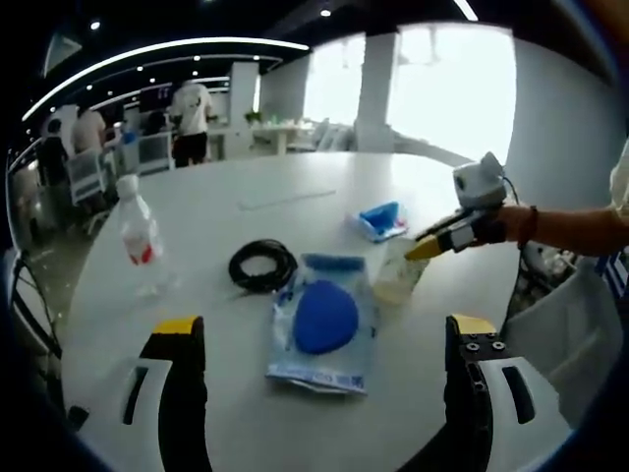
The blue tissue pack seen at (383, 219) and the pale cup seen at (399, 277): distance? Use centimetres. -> 21.7 cm
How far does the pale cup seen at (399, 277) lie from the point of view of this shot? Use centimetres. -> 27.6 cm
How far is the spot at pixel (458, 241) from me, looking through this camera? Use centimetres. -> 23.7 cm
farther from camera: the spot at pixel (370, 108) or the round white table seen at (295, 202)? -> The spot at pixel (370, 108)
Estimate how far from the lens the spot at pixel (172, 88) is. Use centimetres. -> 179.5 cm
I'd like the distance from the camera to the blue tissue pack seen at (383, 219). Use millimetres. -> 470 mm
